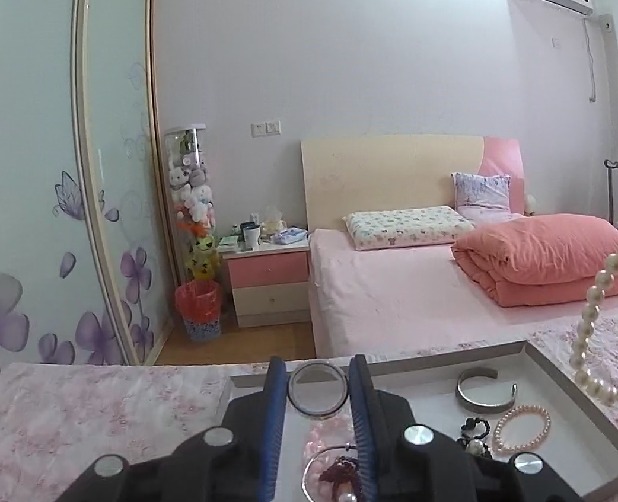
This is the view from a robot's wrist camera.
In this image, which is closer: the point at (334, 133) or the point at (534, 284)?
The point at (534, 284)
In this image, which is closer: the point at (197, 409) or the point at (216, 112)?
The point at (197, 409)
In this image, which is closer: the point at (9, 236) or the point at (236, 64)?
The point at (9, 236)
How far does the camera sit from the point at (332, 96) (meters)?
2.07 metres
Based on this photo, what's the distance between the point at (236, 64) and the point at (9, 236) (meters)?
1.65 metres
